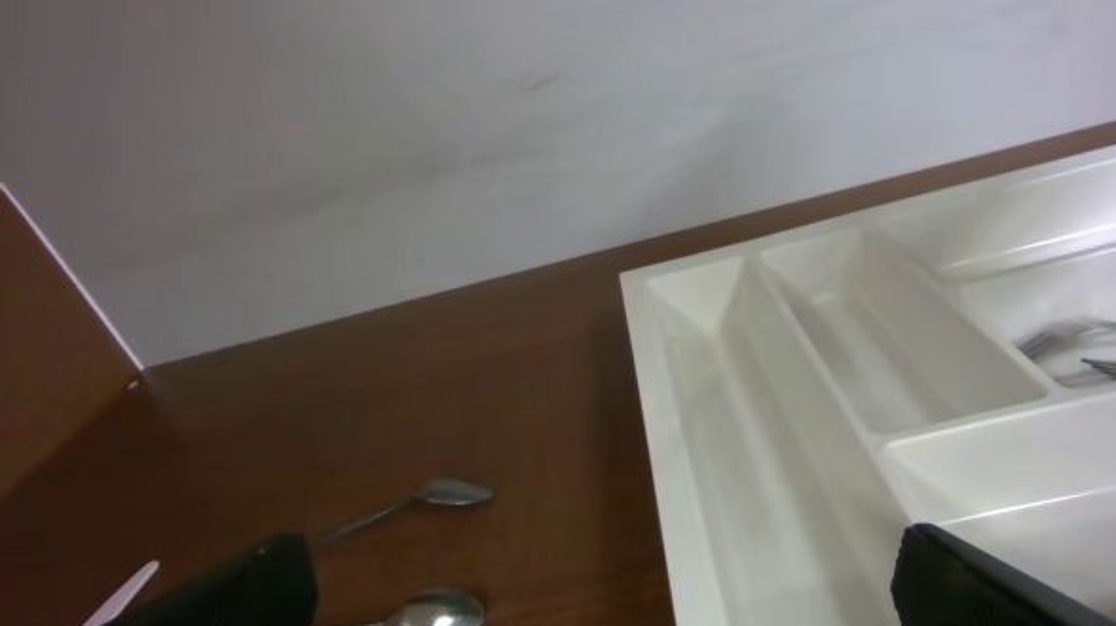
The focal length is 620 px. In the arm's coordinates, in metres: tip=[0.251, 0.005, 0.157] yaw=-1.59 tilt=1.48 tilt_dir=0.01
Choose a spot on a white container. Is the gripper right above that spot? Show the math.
White container: pixel (862, 376)
Where the gripper would land: below the picture
Offset right in the picture: about 0.115 m
Offset up in the picture: about 0.244 m
Picture right, in the arm's axes = (cos(yaw), sin(yaw)) = (cos(-1.59), sin(-1.59)) = (-0.019, -1.000)
Picture up, in the arm's axes = (-sin(yaw), cos(yaw)) = (1.000, -0.019)
Move = offset right * picture right + offset up * picture up = 0.115 * (-0.019, -1.000) + 0.244 * (1.000, -0.019) = (0.242, -0.120) m
Goal = tip + move = (0.251, 0.005) + (0.242, -0.120) = (0.493, -0.115) m
Distance to move = sqrt(0.242^2 + (-0.120)^2) = 0.270 m
Lined up (within 0.02 m)? 0.270 >= 0.02, so no
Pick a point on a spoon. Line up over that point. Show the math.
Spoon: pixel (437, 623)
Where the gripper would land: below the picture
Offset right in the picture: about -0.120 m
Offset up in the picture: about 0.109 m
Picture right, in the arm's axes = (cos(yaw), sin(yaw)) = (cos(-1.59), sin(-1.59)) = (-0.019, -1.000)
Picture up, in the arm's axes = (-sin(yaw), cos(yaw)) = (1.000, -0.019)
Move = offset right * picture right + offset up * picture up = -0.120 * (-0.019, -1.000) + 0.109 * (1.000, -0.019) = (0.111, 0.118) m
Goal = tip + move = (0.251, 0.005) + (0.111, 0.118) = (0.362, 0.123) m
Distance to move = sqrt(0.111^2 + 0.118^2) = 0.162 m
Lined up to begin with (within 0.02 m)? 0.162 >= 0.02, so no
